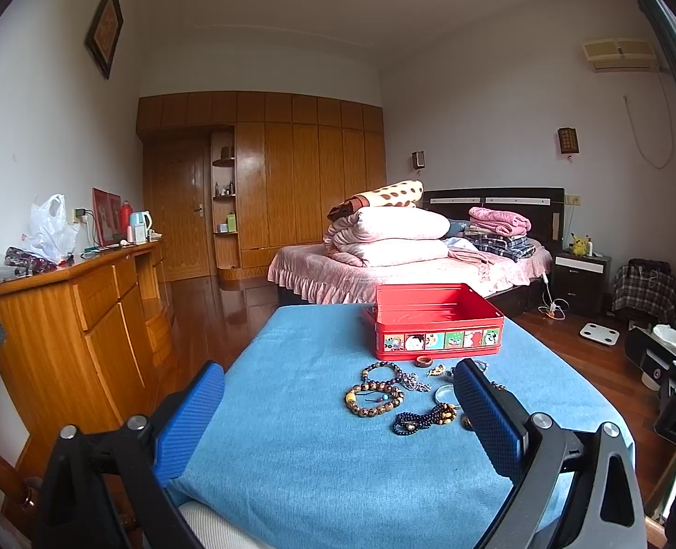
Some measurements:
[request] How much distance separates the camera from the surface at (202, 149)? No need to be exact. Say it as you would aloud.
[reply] Three hundred forty-one centimetres
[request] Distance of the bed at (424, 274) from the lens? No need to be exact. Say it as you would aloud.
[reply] One hundred thirty-five centimetres
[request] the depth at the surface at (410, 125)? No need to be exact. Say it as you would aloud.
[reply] Three hundred fifty-five centimetres
